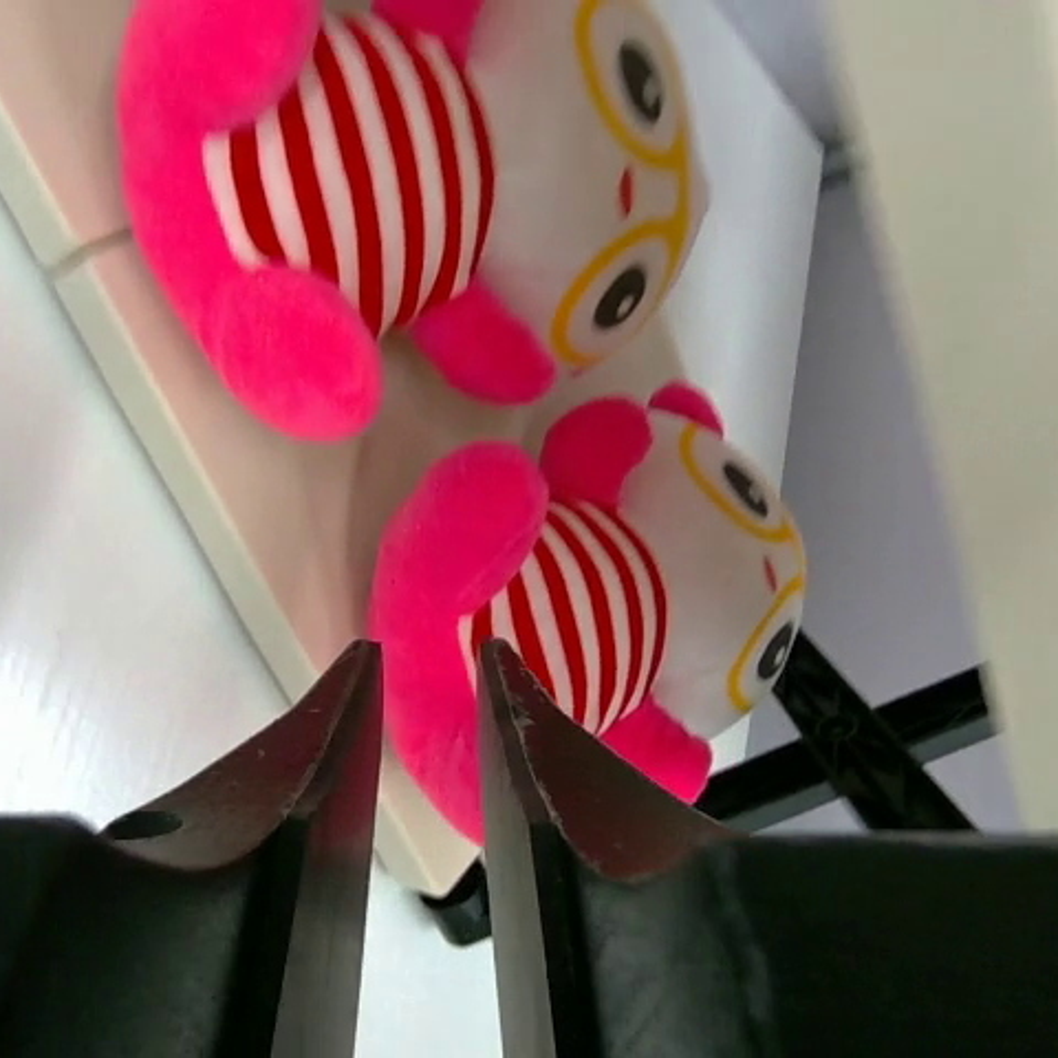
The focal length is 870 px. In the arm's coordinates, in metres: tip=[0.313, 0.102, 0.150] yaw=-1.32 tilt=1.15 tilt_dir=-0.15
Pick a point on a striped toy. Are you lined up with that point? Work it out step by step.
Striped toy: pixel (466, 175)
Where the gripper would land, going straight down: (124, 646)
Gap right in the picture: about 0.043 m
Gap up in the picture: about 0.120 m
Picture right, in the arm's axes = (cos(yaw), sin(yaw)) = (cos(-1.32), sin(-1.32)) = (0.248, -0.969)
Picture up, in the arm's axes = (-sin(yaw), cos(yaw)) = (0.969, 0.248)
Move = gap right * picture right + gap up * picture up = 0.043 * (0.248, -0.969) + 0.120 * (0.969, 0.248) = (0.127, -0.012) m
Goal = tip + move = (0.313, 0.102) + (0.127, -0.012) = (0.440, 0.090) m
Distance to move = sqrt(0.127^2 + (-0.012)^2) = 0.128 m
Lined up (within 0.02 m)? 0.128 >= 0.02, so no
